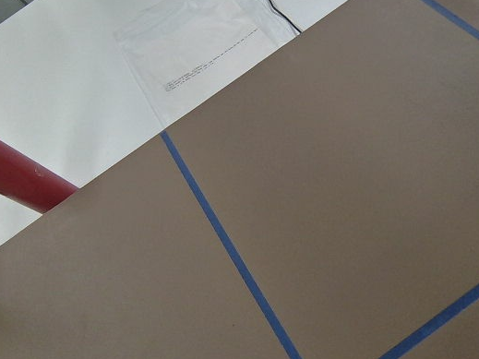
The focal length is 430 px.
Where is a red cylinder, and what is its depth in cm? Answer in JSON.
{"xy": [4, 169], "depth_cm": 57.0}
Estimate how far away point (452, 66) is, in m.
0.53
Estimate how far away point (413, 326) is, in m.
0.41
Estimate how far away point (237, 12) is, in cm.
82.9
